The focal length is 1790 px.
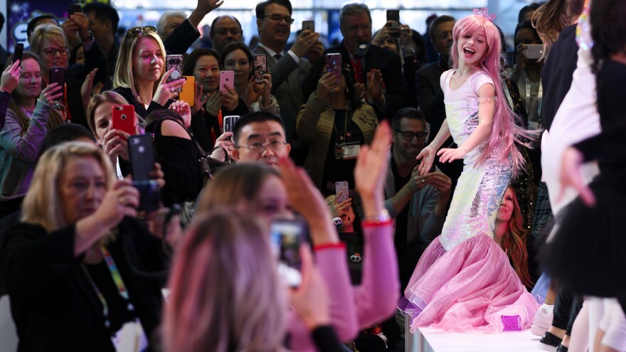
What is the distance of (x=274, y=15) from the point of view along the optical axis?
1165 cm

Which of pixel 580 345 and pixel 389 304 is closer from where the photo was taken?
pixel 389 304

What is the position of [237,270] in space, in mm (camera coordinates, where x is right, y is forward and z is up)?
(-135, 3204, -169)

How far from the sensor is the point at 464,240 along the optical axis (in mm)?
8914

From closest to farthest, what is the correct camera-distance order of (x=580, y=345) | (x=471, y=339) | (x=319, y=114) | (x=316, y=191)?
(x=316, y=191), (x=580, y=345), (x=471, y=339), (x=319, y=114)

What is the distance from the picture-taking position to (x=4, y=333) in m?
7.24

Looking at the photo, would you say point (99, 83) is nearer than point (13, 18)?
Yes

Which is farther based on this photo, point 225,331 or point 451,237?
point 451,237

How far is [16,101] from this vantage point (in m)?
10.00

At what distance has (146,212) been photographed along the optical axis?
4.98 m

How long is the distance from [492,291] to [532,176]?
1644mm

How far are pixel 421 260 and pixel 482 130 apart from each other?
3.67 ft

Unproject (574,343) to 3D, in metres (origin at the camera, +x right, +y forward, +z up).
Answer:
(0.95, 6.53, -0.61)

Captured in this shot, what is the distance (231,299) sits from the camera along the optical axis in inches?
126

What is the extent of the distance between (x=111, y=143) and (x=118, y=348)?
1.61 meters

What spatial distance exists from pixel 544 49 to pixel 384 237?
4050 millimetres

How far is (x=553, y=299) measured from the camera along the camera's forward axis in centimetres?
806

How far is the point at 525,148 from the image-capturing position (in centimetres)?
1016

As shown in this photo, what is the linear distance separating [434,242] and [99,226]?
4880mm

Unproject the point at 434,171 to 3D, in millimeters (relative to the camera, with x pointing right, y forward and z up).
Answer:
(684, 10112, 24)

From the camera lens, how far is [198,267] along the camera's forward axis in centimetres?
324

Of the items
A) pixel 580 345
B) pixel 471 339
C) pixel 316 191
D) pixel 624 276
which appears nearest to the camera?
pixel 316 191

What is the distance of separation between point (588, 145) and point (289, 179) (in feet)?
3.47
